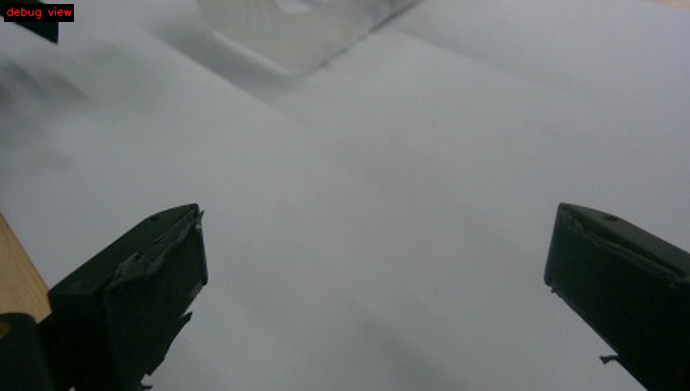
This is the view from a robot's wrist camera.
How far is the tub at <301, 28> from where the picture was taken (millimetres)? 239 millimeters from the camera.
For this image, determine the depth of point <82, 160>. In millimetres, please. The camera is 230 millimeters from point <82, 160>.
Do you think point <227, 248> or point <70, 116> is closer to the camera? I'd say point <227, 248>.
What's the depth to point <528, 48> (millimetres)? I'd estimate 296 millimeters.
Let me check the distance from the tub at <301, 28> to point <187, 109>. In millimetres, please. Looks like 101 millimeters.
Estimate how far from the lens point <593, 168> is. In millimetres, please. Around 220 millimeters.
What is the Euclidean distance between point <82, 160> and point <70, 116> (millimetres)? Best guess: 48 millimeters.
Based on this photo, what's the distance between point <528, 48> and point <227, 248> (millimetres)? Just about 286 millimeters.
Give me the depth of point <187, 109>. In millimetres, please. Roughly 257 millimeters.
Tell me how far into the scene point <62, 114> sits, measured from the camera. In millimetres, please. I'd estimate 254 millimeters.
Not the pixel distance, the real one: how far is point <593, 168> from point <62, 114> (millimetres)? Close to 363 millimeters.
